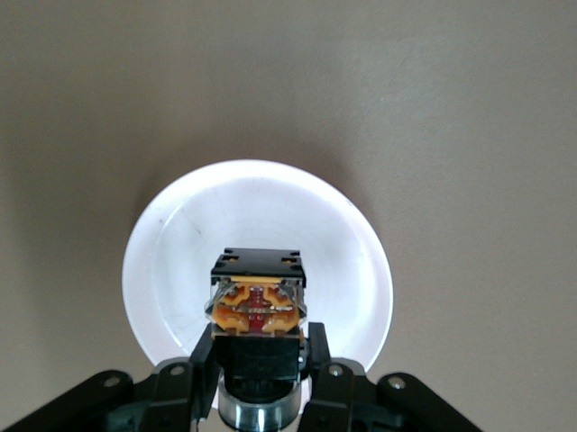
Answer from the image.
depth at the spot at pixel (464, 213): 22.9 centimeters.
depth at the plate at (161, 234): 24.7 centimeters.
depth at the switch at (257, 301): 13.6 centimeters.
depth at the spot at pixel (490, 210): 22.6 centimeters.
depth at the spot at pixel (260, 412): 12.9 centimeters.
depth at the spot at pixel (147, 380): 11.8 centimeters.
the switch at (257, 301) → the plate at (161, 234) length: 13.8 centimeters.
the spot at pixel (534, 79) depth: 20.8 centimeters.
